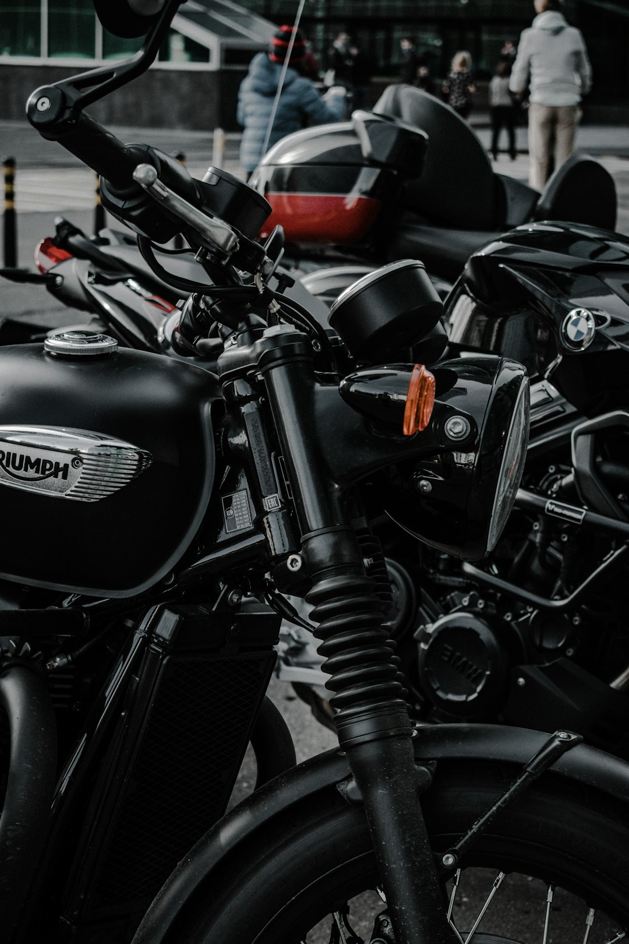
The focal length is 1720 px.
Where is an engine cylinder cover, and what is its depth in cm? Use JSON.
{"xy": [461, 665], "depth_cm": 233.9}
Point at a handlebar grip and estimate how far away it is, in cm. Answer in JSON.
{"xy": [84, 137], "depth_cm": 154.9}
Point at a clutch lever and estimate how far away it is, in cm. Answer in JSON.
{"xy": [188, 212], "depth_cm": 155.9}
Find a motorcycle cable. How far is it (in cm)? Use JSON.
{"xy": [241, 293], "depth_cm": 161.3}
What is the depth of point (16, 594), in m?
1.77
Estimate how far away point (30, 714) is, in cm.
168.2
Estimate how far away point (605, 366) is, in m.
2.22
